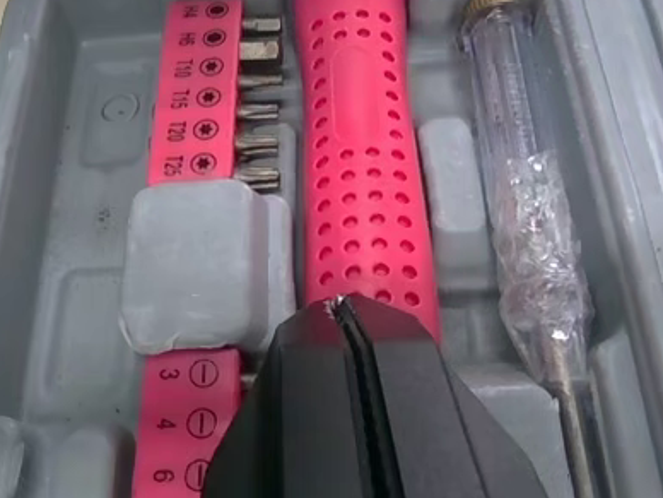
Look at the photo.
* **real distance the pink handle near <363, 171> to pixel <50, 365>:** 6.6 centimeters.
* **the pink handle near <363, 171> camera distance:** 11.9 centimeters.
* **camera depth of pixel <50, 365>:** 11.7 centimeters.
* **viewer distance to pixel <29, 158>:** 12.6 centimeters.
